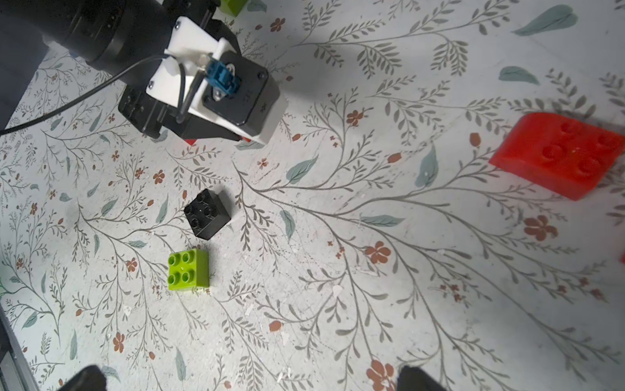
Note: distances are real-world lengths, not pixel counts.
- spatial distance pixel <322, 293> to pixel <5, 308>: 45.5 centimetres.
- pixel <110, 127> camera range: 37.5 centimetres.
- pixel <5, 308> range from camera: 34.0 centimetres.
